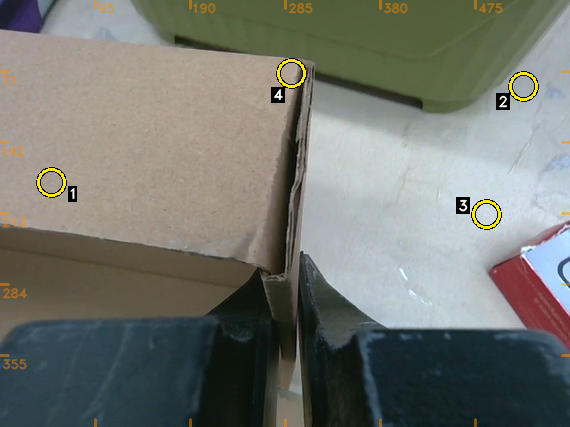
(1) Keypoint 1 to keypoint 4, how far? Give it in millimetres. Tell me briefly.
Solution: Close to 60 mm.
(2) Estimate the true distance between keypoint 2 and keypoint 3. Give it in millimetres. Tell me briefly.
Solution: Just about 132 mm.
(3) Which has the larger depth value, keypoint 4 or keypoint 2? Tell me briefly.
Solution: keypoint 2
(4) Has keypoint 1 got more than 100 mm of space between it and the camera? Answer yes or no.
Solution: no
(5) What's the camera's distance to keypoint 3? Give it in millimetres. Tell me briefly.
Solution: It's about 258 mm away.
